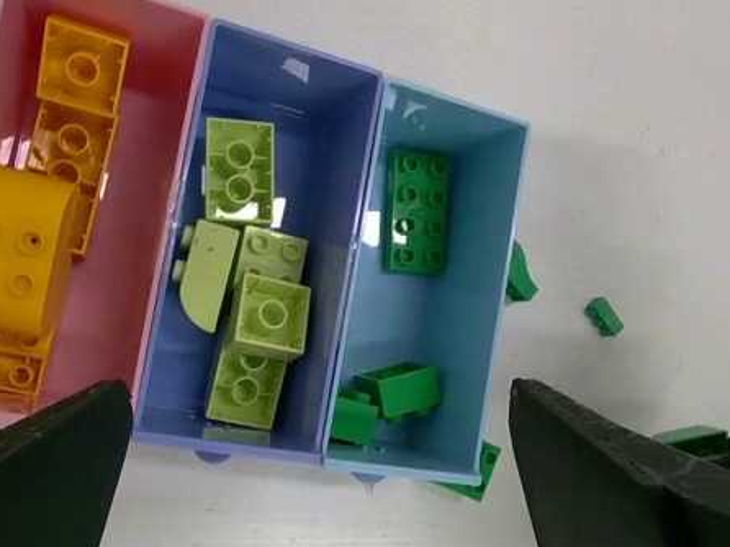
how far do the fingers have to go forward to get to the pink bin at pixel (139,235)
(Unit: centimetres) 14.3
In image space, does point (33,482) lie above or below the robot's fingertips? below
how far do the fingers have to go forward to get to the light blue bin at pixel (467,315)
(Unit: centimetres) 11.9
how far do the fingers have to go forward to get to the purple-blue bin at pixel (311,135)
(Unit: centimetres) 20.3
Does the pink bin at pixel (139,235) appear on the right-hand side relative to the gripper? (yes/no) no
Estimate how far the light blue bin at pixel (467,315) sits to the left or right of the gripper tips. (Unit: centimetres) 6.8 right
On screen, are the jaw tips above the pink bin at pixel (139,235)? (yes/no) no
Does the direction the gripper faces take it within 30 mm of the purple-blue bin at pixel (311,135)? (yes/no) no
